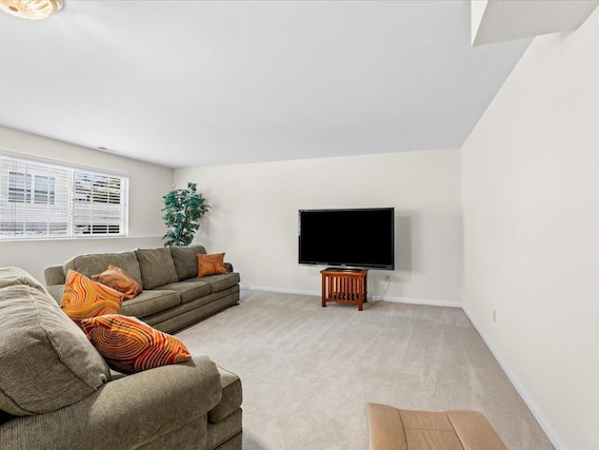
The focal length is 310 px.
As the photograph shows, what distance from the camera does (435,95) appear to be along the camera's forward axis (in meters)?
2.81

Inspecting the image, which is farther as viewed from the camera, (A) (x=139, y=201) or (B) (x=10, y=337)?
(A) (x=139, y=201)

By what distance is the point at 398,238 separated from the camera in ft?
15.9

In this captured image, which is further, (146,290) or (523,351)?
(146,290)

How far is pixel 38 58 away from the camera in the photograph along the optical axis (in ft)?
7.64

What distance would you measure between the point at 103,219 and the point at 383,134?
479cm

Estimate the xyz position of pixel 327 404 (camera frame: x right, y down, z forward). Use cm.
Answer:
(20, 123, 210)

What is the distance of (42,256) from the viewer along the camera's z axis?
175 inches

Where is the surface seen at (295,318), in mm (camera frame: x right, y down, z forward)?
(-48, 1240, 4085)

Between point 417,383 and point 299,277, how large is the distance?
3332 millimetres

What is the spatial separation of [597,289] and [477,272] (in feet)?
7.71

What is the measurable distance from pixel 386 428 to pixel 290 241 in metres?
4.48

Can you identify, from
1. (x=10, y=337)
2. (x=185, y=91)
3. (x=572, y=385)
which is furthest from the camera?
(x=185, y=91)

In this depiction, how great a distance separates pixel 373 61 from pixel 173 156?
4.19 meters

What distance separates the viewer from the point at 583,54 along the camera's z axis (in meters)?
1.38

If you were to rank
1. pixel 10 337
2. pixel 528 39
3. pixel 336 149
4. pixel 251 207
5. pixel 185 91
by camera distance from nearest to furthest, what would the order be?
pixel 10 337 < pixel 528 39 < pixel 185 91 < pixel 336 149 < pixel 251 207

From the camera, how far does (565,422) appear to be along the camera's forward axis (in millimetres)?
1547

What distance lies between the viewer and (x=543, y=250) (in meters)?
1.80

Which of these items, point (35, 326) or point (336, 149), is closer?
point (35, 326)

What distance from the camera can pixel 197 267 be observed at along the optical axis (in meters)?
4.69

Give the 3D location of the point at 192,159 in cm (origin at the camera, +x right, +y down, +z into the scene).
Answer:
(-194, -119, 569)

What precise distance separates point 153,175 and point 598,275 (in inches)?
261

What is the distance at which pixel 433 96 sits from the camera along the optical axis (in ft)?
9.28
